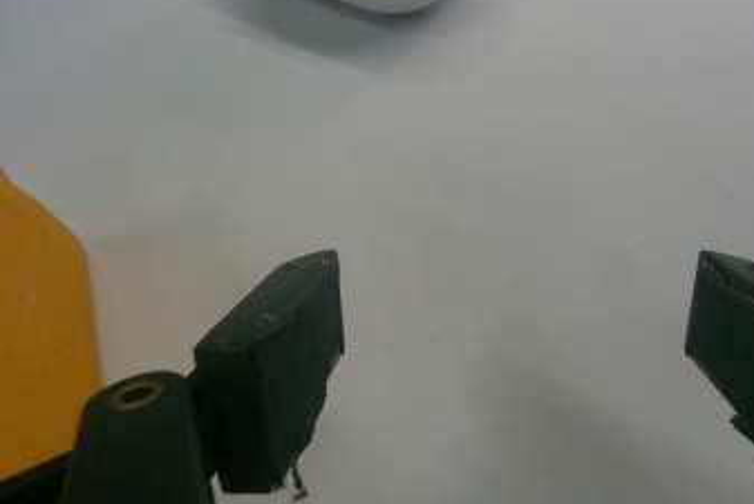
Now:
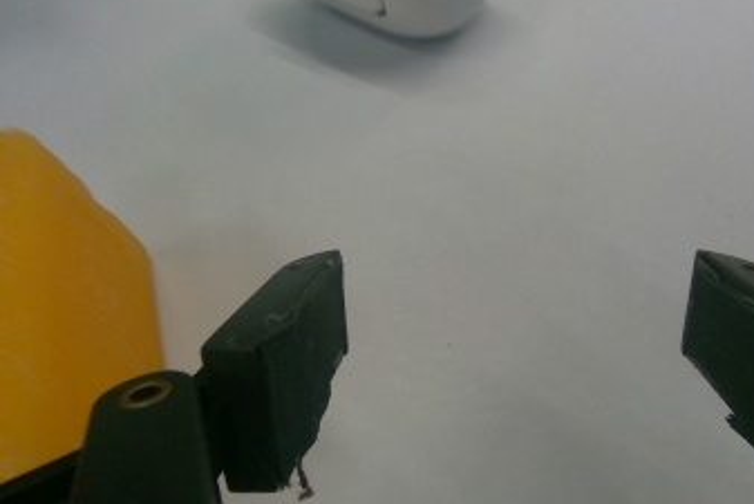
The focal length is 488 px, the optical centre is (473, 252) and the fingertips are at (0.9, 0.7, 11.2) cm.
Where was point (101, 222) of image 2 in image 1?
[21, 210]
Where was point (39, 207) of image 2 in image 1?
out of view
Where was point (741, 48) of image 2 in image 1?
[728, 30]
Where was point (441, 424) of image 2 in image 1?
[432, 425]
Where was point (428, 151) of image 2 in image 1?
[403, 133]
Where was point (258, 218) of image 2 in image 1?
[211, 209]
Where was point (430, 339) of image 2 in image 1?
[413, 334]
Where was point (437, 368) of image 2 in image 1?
[423, 365]
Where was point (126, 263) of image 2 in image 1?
[52, 256]
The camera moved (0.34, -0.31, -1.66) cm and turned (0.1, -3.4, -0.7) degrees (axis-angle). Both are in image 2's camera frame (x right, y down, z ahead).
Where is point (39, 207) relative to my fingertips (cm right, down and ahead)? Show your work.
Same point in image 1: out of view, so can't triangulate
Estimated depth ≈ 13.0 cm
Right of the camera = (x - centre x) · depth / focal length = (39 - 473) · 13.0 / 488 = -11.6 cm
Down from the camera = (y - centre y) · depth / focal length = (207 - 252) · 13.0 / 488 = -1.2 cm
From the fingertips = (right, down, depth) - fingertips = (-11.6, -1.2, 13.0) - (0.9, 0.7, 11.2) = (-12.5, -1.9, 1.8) cm
Would closing now pinch that exact spot? no
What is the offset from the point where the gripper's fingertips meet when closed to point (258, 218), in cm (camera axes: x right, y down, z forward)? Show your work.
Same point in image 1: (211, 209)
Lens distortion: small
With the camera's turn undone = (211, 209) rotated by (-0.1, 3.4, 0.7) degrees = (248, 208)
Disparity in x = 248 - 258 = -10 px
Pixels from centre = 248 - 473 = -225 px
Depth = (focal length · move right - pixels from centre · move ahead) / disparity = (488 · 0.34 - (-225) · (-1.66)) / (-10) = (165.92 - 373.5) / (-10) = -207.58 / (-10) = 20.8 cm
Right of the camera = (x - centre x) · depth / focal length = (258 - 473) · 20.8 / 488 = -9.2 cm
Down from the camera = (y - centre y) · depth / focal length = (218 - 252) · 20.8 / 488 = -1.4 cm
From the fingertips = (right, down, depth) - fingertips = (-9.2, -1.4, 20.8) - (0.9, 0.7, 11.2) = (-10.1, -2.1, 9.6) cm
Would closing now pinch that exact spot? no
